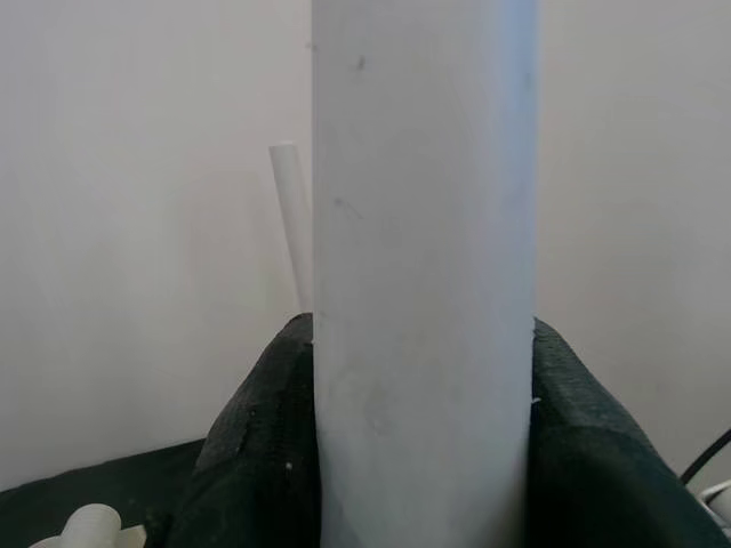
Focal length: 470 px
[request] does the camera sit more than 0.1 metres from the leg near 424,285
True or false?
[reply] False.
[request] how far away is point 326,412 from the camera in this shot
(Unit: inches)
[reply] 2.5 inches.
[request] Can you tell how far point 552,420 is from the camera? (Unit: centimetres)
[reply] 6.1 centimetres.
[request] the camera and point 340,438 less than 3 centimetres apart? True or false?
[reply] False.
